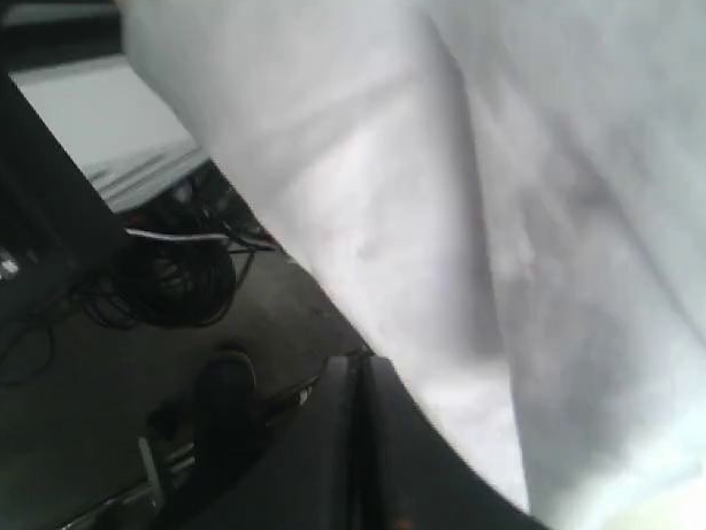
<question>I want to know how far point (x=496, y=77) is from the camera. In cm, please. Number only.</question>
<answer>13.1</answer>
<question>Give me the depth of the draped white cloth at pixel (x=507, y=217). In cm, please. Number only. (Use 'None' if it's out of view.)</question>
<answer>14.4</answer>
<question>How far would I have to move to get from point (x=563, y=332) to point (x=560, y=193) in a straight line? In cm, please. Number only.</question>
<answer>3.8</answer>
